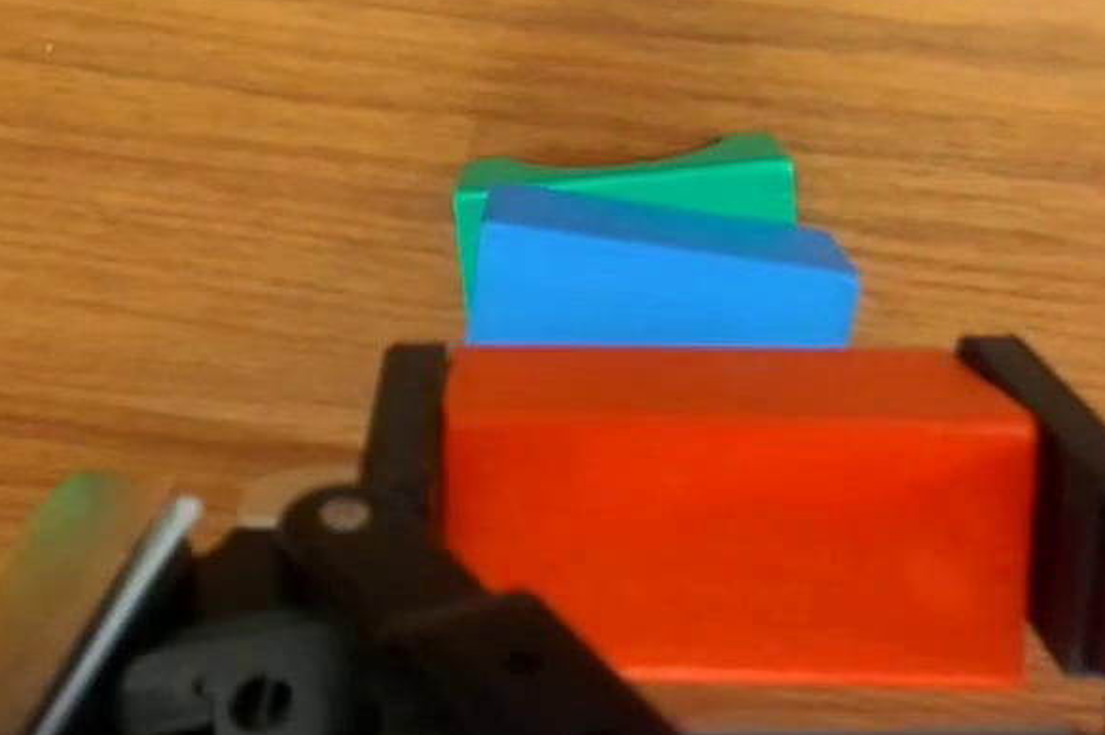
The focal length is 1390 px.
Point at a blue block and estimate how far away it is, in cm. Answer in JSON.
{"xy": [609, 273], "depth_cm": 22.8}
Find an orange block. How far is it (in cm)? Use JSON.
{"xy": [753, 504], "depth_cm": 14.0}
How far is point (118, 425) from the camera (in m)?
0.303
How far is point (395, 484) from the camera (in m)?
0.126
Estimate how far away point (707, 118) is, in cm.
27.3
